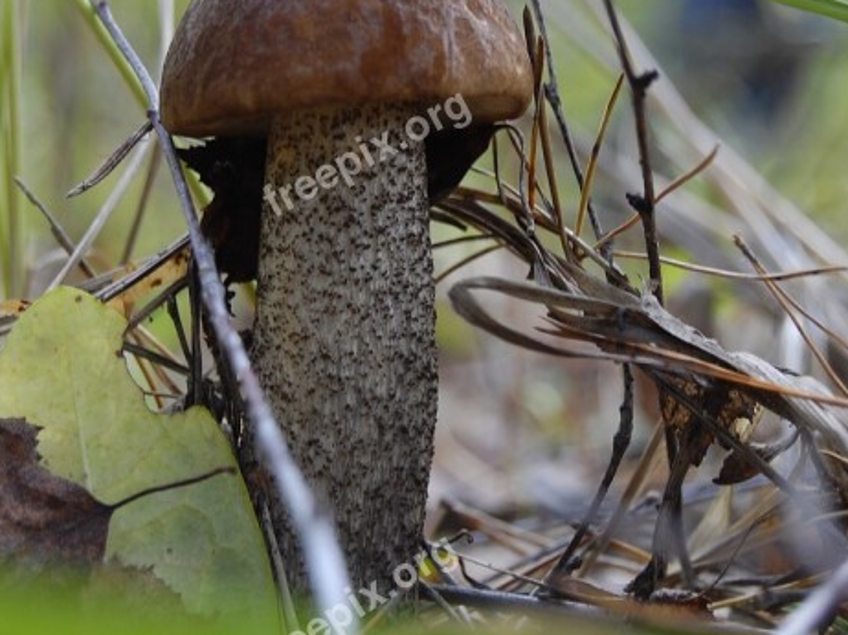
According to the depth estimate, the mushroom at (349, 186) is 311 mm from the camera.
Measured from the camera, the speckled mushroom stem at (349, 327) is 309 mm away.
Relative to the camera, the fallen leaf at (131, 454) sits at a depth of 279 mm.
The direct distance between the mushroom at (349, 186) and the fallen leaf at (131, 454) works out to 69 mm.
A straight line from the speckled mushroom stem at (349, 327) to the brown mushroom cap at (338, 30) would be 61 mm long.
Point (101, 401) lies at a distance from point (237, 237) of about 69 mm.
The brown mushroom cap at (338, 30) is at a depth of 281 mm.
